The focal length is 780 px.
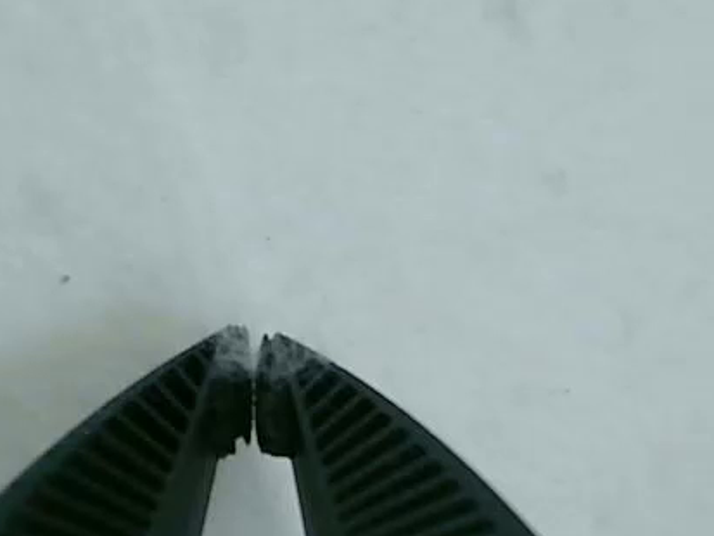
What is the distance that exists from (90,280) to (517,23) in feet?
0.352

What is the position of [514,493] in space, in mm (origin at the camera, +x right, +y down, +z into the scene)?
(33, 48, 172)

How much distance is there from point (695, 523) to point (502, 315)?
6.3 centimetres

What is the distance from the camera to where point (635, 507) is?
0.177 meters

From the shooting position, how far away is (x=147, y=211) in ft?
0.515

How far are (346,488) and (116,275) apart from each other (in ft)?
0.253

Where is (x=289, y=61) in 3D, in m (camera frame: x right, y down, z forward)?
(-0.014, -0.044, 0.165)

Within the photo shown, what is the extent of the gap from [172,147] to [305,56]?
1.35 inches

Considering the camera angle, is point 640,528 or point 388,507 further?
point 640,528

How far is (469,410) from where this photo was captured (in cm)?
17.0

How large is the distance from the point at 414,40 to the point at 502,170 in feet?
0.111

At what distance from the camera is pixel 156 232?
15.7 cm

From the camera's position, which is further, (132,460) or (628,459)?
(628,459)

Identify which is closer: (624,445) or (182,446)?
(182,446)

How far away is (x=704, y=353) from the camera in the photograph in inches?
7.16

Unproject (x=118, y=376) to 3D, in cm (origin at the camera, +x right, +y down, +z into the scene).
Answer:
(-4.8, 2.2, 15.4)

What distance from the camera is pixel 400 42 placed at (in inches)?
6.68

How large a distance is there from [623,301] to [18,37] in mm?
139

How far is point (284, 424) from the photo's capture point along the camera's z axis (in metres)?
0.124

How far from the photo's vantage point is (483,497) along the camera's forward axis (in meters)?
0.097

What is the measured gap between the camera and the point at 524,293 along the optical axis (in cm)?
17.3
